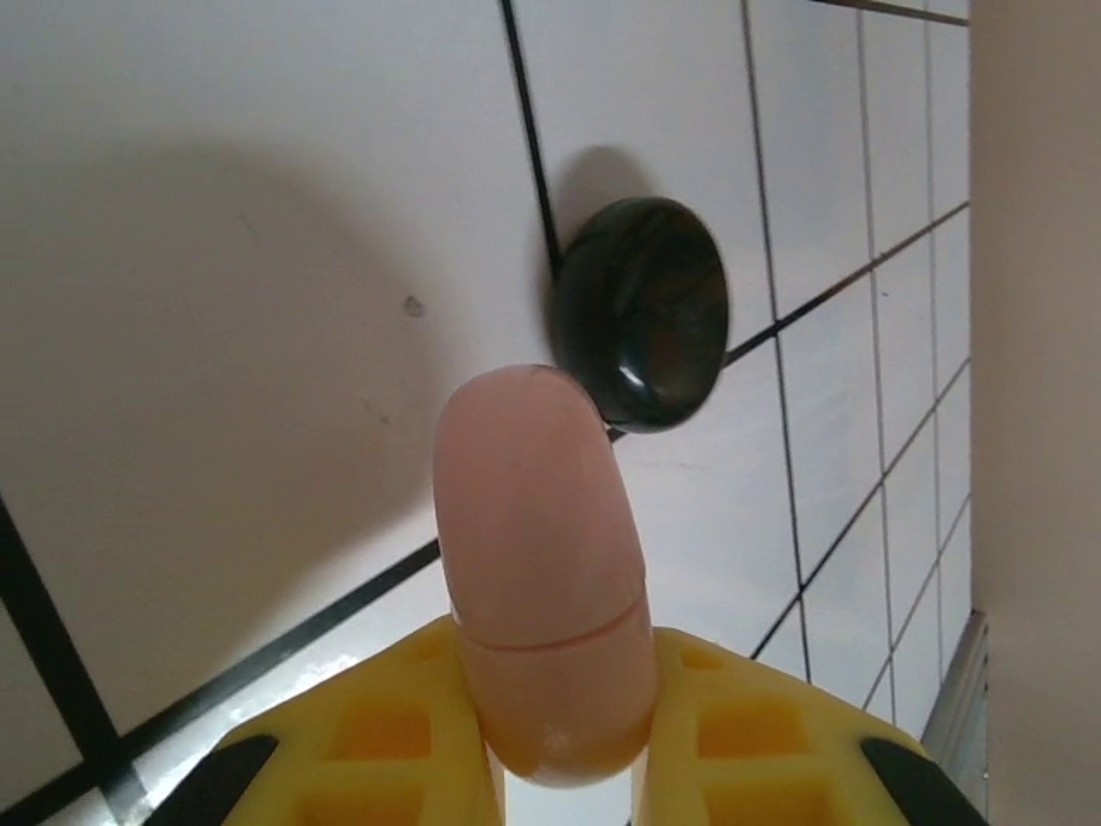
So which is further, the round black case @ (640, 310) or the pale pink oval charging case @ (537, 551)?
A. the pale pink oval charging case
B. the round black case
B

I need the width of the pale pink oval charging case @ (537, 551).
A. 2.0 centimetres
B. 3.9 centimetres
A

